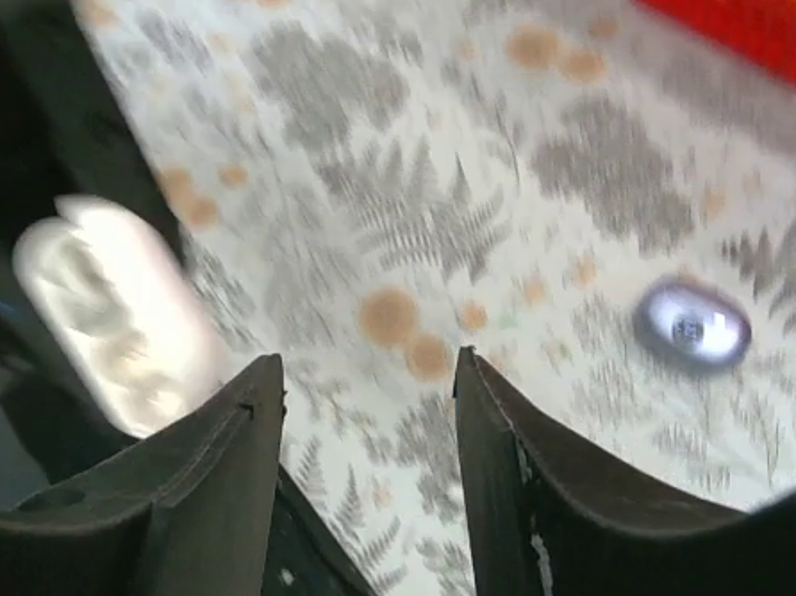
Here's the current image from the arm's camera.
Operator: How far do the fingertips need to slide left or right to match up with the white oval charging case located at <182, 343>?
Options: right: 0.048 meters | left: 0.048 meters
Robot: left: 0.048 meters
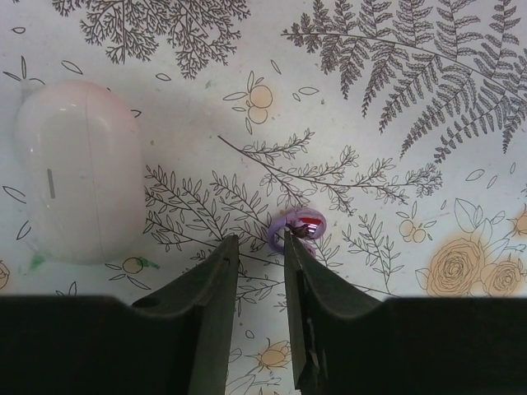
Operator: How far do the fingertips need to slide left or right to match up with the glossy purple earbud?
Options: left: 0.022 meters | right: 0.022 meters
Robot: right: 0.022 meters
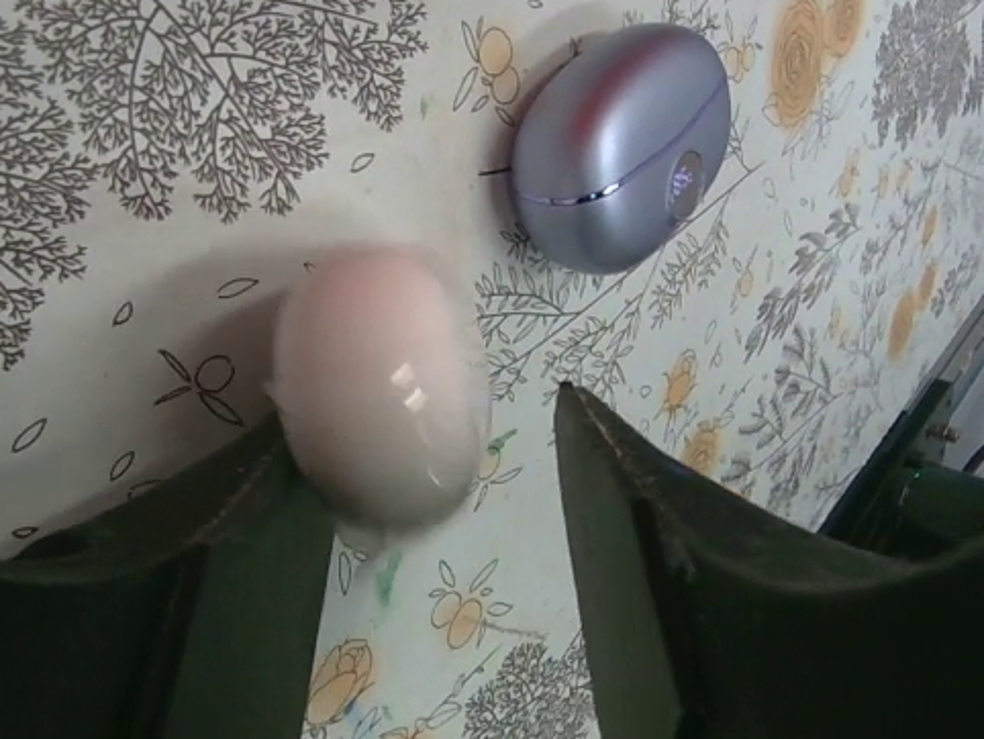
Operator: How far do the fingertips need to slide left or right to match up with the lavender oval case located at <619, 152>?
Options: left: 0.034 meters | right: 0.034 meters
Robot: right: 0.034 meters
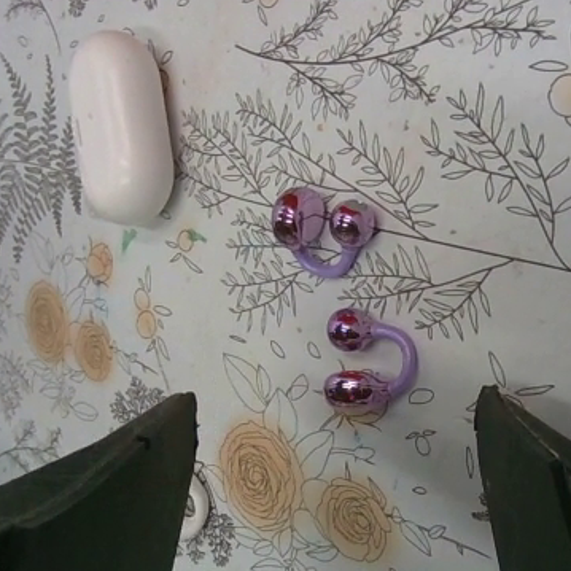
Operator: How far do the fingertips need to slide left or right to match up with the glossy purple earbud located at <298, 215>?
Robot: left: 0.011 meters
